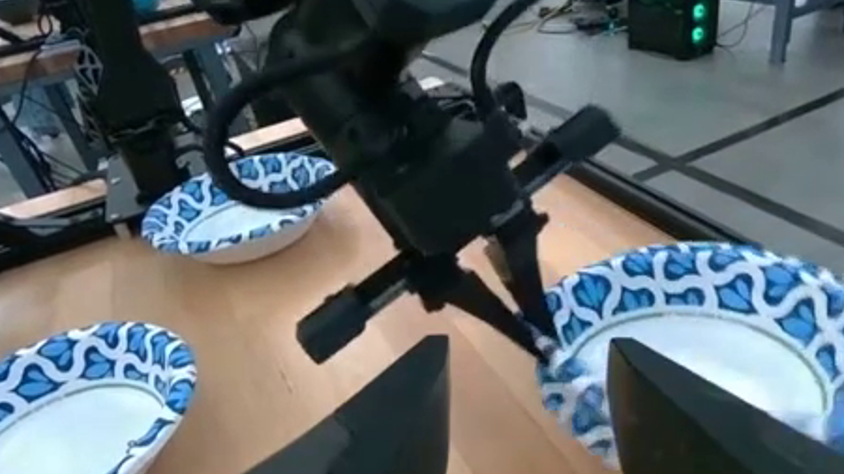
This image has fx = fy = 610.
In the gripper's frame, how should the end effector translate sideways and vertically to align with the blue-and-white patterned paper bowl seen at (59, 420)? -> left 29.6cm, down 18.7cm
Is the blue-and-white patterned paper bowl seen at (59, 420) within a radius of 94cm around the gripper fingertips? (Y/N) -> Y
